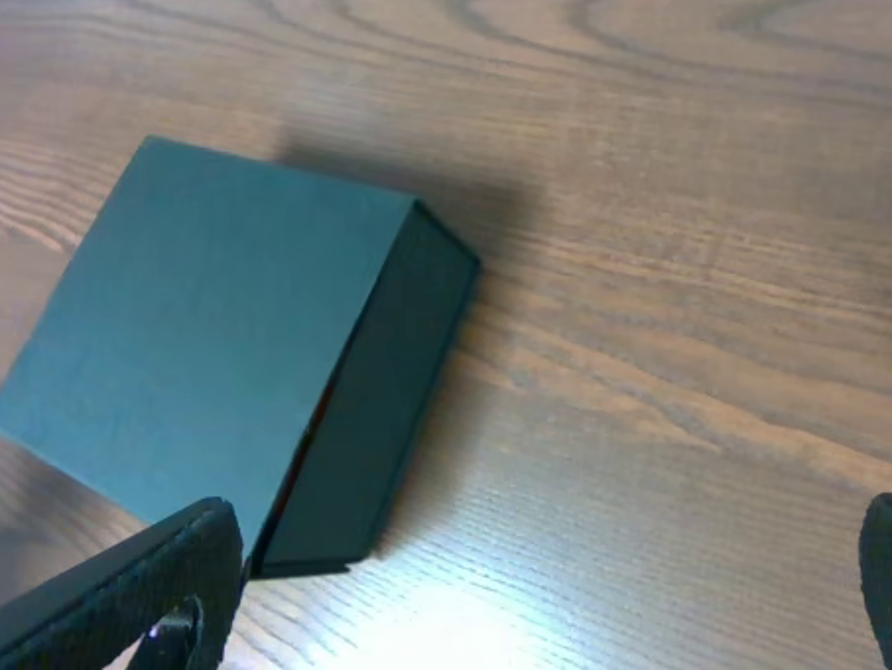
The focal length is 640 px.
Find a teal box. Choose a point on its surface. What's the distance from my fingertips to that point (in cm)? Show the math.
Where the fingertips would meet: pixel (540, 547), depth ≈ 9.5 cm
Teal box: pixel (229, 361), depth ≈ 30.0 cm
Forward = object depth - fingertip depth = 30.0 - 9.5 = 20.5 cm
Right of the fingertips ≈ -14.7 cm
Down from the fingertips ≈ -1.2 cm
Straight-line distance = √(forward² + right² + down²) = √(20.5² + (-14.7)² + (-1.2)²) = 25.3 cm
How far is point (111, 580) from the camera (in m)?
0.07
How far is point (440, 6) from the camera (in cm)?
44.9
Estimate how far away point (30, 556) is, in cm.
41.9
